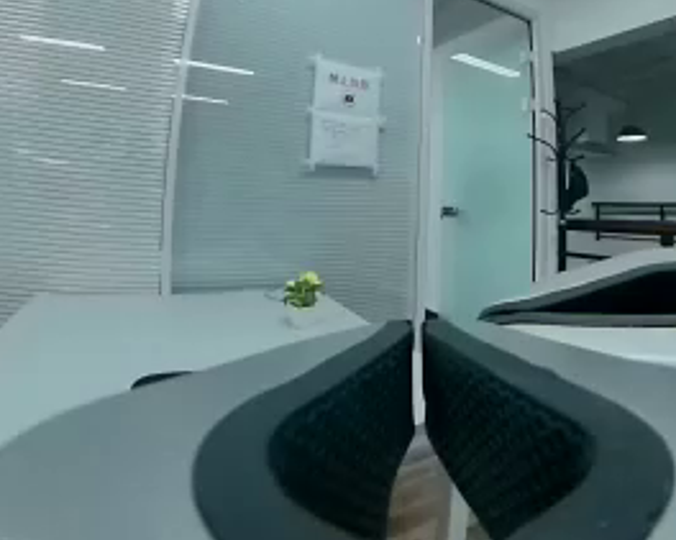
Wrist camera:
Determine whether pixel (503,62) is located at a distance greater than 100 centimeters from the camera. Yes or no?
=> Yes
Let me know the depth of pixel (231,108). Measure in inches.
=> 53.2 inches
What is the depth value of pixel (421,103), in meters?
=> 1.654 meters
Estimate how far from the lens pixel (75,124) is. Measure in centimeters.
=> 115.7 centimeters
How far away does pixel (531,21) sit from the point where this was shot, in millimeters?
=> 1861 millimeters
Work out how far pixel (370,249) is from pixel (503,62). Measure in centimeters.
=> 139.6 centimeters
